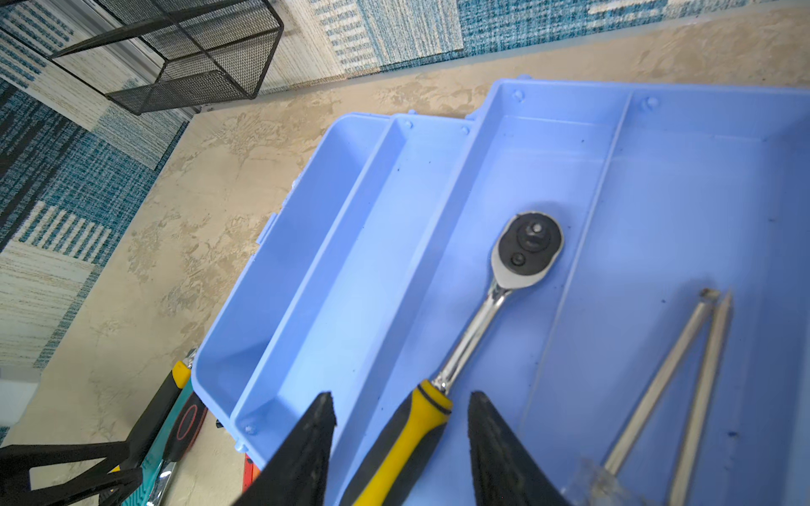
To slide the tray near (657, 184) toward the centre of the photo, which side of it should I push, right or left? right
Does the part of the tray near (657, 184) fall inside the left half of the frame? no
